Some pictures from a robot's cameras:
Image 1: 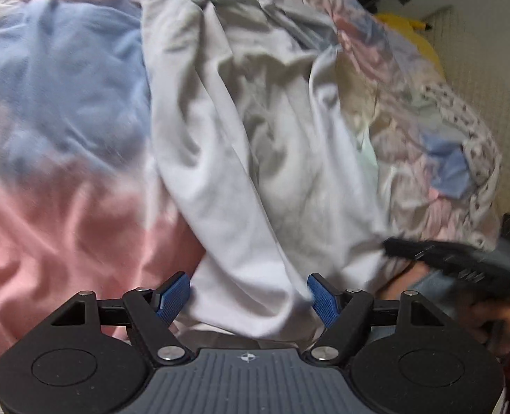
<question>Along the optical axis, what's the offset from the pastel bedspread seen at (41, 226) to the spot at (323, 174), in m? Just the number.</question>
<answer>0.124</answer>
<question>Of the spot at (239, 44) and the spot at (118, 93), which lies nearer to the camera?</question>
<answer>spot at (118, 93)</answer>
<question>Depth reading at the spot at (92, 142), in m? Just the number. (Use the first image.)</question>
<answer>0.142</answer>
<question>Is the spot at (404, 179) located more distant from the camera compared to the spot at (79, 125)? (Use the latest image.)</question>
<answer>yes</answer>
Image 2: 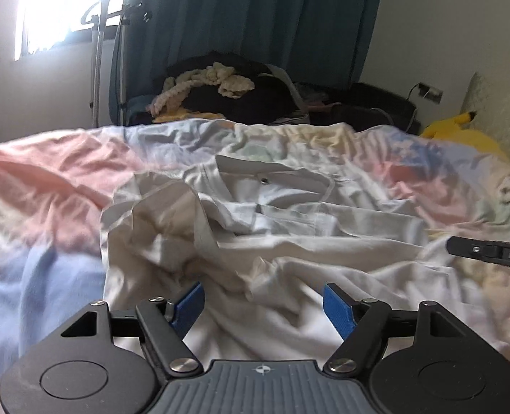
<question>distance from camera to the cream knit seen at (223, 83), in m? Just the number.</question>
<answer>1.177</answer>
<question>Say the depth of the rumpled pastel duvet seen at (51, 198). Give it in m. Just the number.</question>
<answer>0.277</answer>
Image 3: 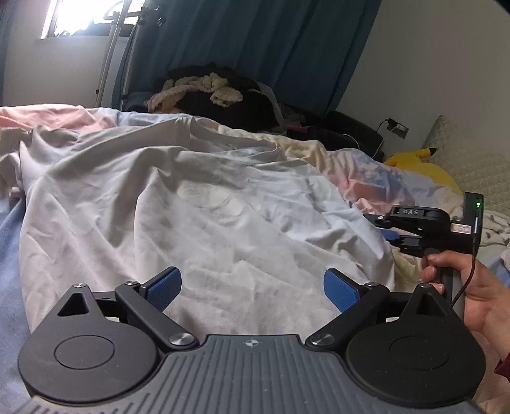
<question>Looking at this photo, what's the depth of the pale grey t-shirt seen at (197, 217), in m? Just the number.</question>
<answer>0.253</answer>
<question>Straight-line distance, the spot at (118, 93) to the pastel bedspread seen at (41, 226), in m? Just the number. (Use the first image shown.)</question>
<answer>0.109</answer>
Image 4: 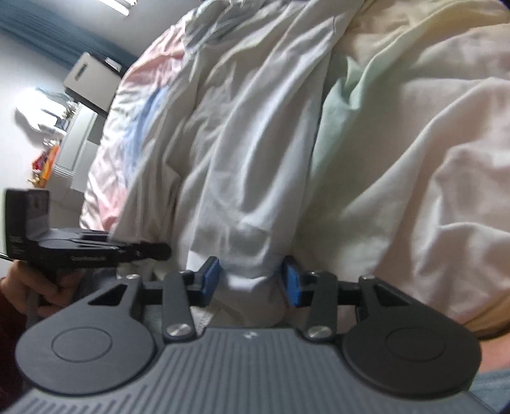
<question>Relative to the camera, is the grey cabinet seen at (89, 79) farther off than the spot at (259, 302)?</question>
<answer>yes</answer>
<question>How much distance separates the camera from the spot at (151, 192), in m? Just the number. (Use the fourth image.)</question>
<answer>0.242</answer>
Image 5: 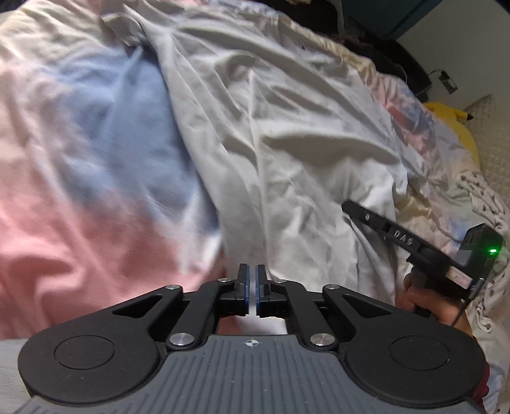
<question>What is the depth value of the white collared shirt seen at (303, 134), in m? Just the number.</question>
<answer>0.282</answer>
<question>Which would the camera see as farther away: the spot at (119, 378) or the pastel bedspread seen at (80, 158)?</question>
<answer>pastel bedspread seen at (80, 158)</answer>
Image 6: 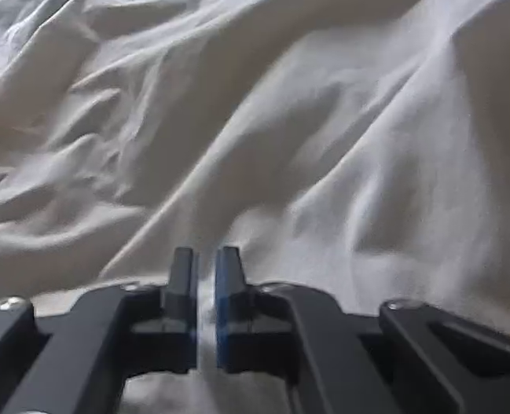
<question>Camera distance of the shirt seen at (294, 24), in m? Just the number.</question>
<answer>0.240</answer>
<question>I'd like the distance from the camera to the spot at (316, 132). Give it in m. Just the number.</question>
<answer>0.205</answer>
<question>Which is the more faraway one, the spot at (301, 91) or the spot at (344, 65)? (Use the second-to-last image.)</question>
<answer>spot at (344, 65)</answer>
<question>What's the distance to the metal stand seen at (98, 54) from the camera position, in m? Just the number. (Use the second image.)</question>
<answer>0.907</answer>
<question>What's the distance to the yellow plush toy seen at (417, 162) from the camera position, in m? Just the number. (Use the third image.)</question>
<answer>0.881</answer>
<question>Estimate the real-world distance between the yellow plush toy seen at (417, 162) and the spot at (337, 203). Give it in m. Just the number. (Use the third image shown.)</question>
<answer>0.803</answer>
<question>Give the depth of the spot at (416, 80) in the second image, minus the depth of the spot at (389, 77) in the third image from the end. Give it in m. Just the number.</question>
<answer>1.230</answer>
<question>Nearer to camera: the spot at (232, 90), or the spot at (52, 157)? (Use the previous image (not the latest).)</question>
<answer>spot at (52, 157)</answer>
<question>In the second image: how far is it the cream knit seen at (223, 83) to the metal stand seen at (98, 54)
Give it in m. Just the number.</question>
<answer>0.621</answer>
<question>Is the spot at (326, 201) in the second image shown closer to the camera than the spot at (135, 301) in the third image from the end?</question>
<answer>no</answer>
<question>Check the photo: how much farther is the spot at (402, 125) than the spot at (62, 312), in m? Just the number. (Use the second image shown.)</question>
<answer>1.146</answer>
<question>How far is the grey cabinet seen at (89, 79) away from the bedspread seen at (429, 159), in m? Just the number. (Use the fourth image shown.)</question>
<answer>1.541</answer>
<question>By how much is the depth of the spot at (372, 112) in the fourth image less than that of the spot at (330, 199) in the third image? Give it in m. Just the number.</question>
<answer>0.259</answer>
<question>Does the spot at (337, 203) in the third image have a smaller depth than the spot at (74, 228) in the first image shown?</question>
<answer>no</answer>
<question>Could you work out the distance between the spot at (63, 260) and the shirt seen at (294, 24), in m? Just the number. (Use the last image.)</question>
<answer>0.135</answer>
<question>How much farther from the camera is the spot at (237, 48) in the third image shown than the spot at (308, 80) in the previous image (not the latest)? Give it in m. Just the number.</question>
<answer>0.915</answer>
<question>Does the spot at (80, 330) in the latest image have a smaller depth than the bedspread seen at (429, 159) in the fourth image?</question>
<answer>yes</answer>
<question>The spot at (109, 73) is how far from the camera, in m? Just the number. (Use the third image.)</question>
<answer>0.946</answer>
